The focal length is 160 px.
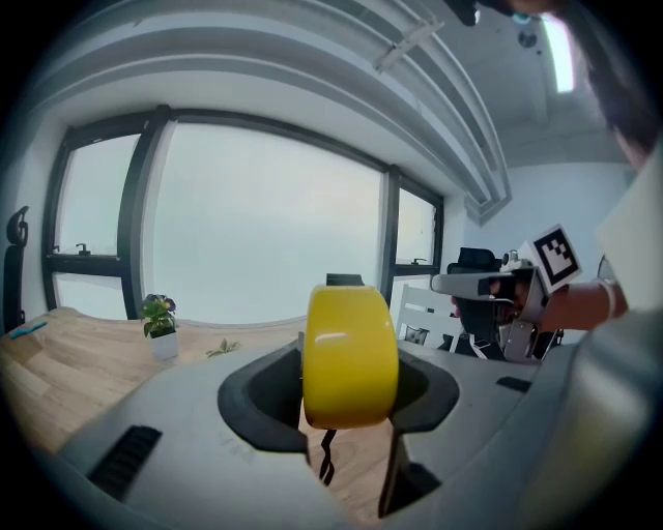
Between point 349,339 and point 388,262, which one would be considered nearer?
point 349,339

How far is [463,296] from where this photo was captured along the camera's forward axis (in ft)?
0.516

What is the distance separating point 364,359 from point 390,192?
4.467ft

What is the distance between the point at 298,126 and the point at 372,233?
0.920 metres

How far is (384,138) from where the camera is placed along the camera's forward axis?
820 mm

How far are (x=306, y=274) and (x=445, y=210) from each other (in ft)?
5.820

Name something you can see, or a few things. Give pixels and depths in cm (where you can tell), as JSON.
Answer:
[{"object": "thin dark cord", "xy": [326, 463]}, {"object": "chunky yellow tape measure", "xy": [350, 352], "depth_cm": 6.6}]

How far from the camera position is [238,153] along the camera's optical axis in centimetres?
70.2

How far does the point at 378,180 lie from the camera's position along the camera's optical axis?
1.195m

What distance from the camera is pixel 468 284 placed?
0.150m

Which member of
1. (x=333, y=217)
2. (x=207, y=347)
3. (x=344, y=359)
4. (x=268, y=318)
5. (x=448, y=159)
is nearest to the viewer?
(x=344, y=359)

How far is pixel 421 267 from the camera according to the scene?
1499 mm

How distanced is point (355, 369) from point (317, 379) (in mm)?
18

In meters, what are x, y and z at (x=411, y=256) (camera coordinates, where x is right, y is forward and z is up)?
(0.769, 1.451, 0.083)

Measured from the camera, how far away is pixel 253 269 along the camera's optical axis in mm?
835

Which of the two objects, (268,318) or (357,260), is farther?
(357,260)

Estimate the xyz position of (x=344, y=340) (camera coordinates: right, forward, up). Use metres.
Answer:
(0.005, 0.068, -0.035)

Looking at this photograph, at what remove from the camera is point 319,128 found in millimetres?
800
